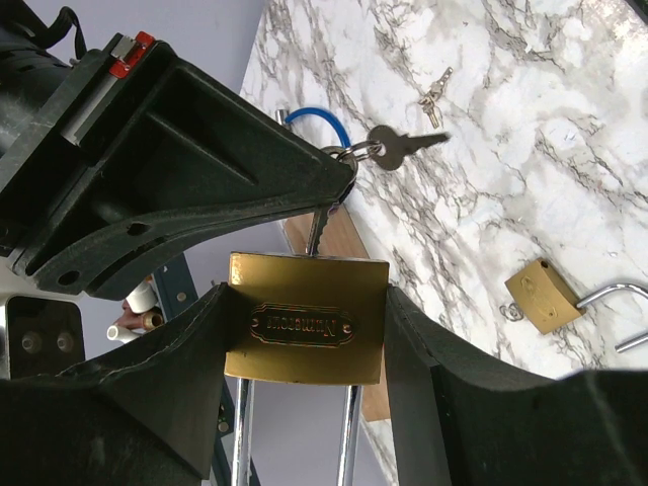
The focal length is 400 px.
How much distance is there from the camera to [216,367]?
11.5cm

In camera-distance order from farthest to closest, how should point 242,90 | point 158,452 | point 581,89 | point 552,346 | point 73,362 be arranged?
point 242,90
point 552,346
point 581,89
point 73,362
point 158,452

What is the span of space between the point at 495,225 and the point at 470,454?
424 mm

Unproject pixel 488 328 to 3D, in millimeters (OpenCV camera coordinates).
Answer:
(199, 99, 485)

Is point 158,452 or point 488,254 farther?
point 488,254

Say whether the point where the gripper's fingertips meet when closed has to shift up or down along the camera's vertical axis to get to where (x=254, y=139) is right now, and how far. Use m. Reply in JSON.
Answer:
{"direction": "up", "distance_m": 0.060}

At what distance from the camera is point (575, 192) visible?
0.365 meters

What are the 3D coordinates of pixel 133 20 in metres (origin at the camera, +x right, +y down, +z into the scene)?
(-0.364, -0.426, 0.736)

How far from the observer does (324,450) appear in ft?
2.517

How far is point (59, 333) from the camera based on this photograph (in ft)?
0.597

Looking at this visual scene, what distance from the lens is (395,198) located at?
1.889 ft

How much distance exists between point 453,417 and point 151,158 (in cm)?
14.3

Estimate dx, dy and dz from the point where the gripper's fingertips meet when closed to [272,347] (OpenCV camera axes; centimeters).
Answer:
(-1.2, 1.6, -1.2)

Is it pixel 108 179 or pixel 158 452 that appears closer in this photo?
pixel 158 452

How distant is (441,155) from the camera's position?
1.603 feet

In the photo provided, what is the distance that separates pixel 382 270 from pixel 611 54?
1.068ft

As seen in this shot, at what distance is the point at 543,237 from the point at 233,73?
80.5cm

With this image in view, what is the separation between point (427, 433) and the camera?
79mm

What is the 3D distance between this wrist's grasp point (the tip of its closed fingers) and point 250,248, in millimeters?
767

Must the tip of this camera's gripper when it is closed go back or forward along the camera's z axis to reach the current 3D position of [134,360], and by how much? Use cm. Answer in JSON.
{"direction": "back", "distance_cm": 6.9}

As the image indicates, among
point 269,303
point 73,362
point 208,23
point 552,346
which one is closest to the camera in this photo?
point 269,303

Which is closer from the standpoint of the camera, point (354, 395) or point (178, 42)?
point (354, 395)

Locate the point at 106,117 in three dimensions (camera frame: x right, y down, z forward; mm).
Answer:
(-78, -46, 140)

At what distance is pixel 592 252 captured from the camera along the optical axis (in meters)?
0.365

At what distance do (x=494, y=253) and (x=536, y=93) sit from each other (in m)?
0.173

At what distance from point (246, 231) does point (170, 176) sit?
770 millimetres

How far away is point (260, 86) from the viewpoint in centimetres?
86.5
